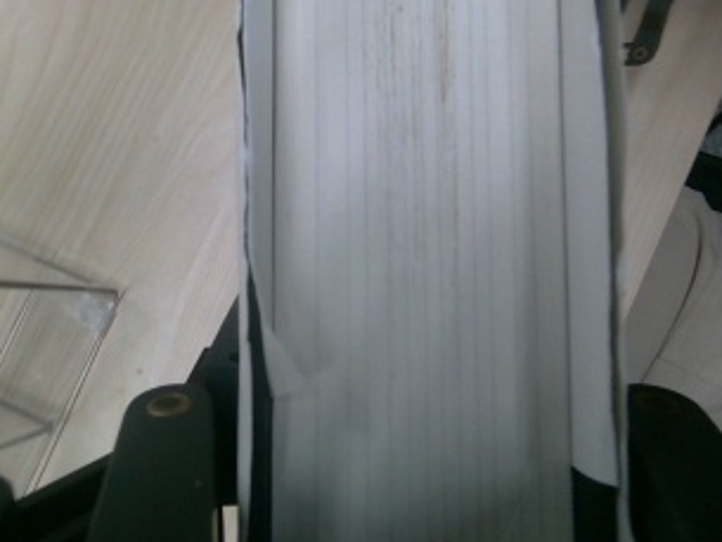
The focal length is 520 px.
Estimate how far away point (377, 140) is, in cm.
7.0
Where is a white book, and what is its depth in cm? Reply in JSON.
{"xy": [432, 173], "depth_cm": 6.9}
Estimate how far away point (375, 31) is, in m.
0.070
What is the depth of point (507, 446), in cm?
6.8
